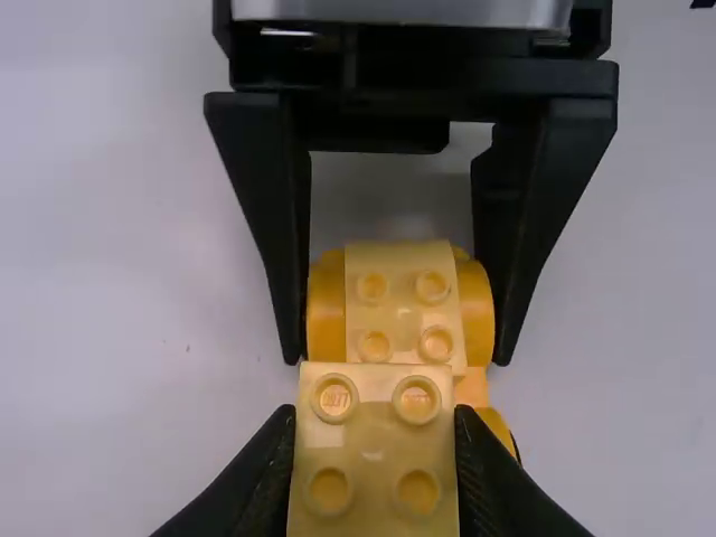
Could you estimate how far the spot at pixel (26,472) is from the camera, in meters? It's 0.14 m away.
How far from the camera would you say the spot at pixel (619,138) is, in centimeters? Roughly 19 cm from the viewpoint.
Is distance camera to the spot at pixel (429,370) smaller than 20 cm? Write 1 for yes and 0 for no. 1
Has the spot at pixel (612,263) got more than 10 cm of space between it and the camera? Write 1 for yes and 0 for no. 1
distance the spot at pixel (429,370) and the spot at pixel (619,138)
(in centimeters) I get 17 cm.
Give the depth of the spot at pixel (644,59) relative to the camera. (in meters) Somewhere near 0.22 m.
